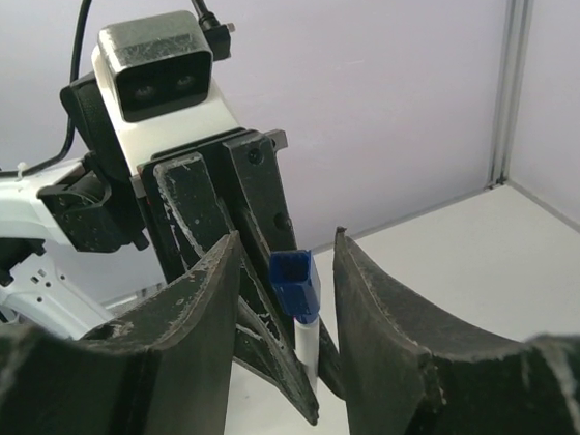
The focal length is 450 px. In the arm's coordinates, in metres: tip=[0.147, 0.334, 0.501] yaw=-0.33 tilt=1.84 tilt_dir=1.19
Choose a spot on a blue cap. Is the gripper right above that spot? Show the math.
Blue cap: at (295, 282)
Spot straight below the gripper: (305, 324)
Error right in the picture ≈ 0.002 m
Error up in the picture ≈ -0.014 m, after correcting for the viewing angle (in raw pixels, the point is above the landing spot)
Picture right, in the arm's axes = (cos(yaw), sin(yaw)) = (cos(-0.33), sin(-0.33)) = (0.946, -0.324)
Picture up, in the arm's axes = (-sin(yaw), cos(yaw)) = (0.324, 0.946)
Move = error right × picture right + error up × picture up = 0.002 × (0.946, -0.324) + (-0.014) × (0.324, 0.946) = (-0.003, -0.014) m
Target = tip + move = (0.147, 0.334) + (-0.003, -0.014) = (0.144, 0.320) m
Distance to move = √((-0.003)² + (-0.014)²) = 0.014 m
Lined up (within 0.02 m)? 0.014 < 0.02, so yes
